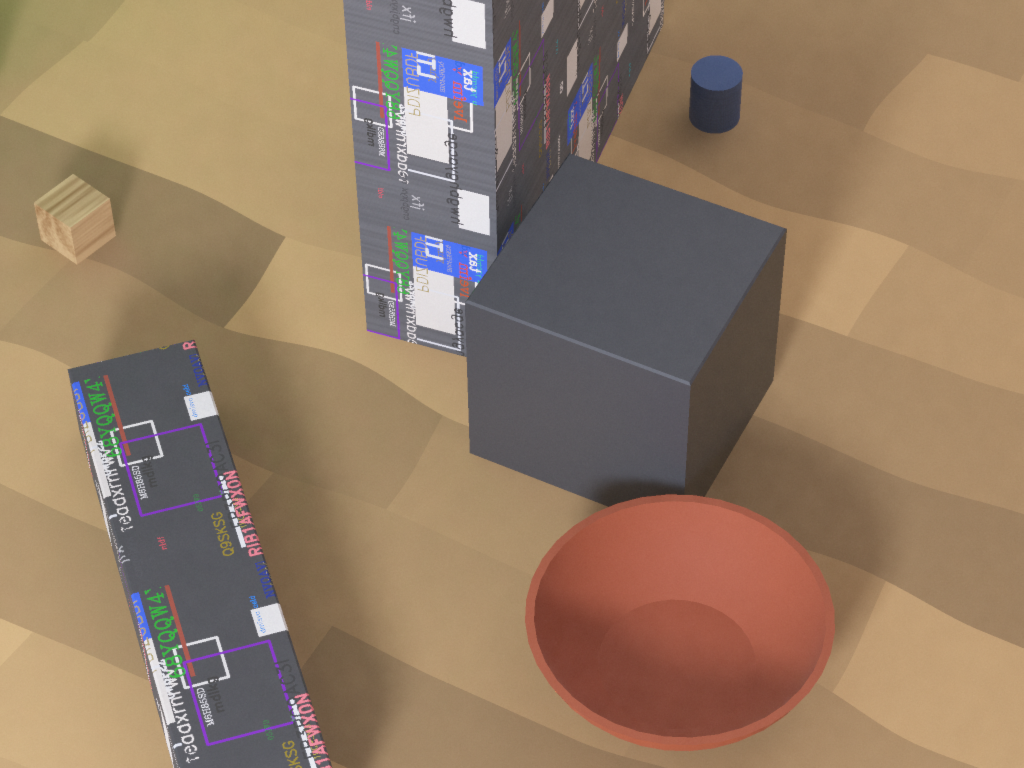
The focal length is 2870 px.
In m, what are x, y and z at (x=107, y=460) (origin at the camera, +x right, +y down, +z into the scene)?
(-0.140, 0.026, 0.990)

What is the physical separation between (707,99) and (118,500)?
302 millimetres

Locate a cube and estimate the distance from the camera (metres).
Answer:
[75, 219], 1.088 metres

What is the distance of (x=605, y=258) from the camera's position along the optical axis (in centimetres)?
98.7

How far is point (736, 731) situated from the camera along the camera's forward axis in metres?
0.920

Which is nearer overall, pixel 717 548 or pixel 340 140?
pixel 717 548

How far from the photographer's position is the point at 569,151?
108.4 centimetres

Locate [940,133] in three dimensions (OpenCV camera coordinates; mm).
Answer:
(171, -100, 1143)

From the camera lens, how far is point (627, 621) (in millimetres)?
982

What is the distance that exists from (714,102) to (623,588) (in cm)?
23.6

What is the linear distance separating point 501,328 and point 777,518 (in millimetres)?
125

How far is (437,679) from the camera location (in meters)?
0.972

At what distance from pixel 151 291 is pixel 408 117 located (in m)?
0.159

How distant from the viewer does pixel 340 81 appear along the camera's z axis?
3.826 feet

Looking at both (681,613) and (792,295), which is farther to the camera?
(792,295)

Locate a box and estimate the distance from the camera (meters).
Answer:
(622,337), 0.963 meters

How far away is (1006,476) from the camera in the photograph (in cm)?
102.8

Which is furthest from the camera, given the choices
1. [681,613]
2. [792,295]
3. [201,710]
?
[792,295]

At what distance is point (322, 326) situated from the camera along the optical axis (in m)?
1.078
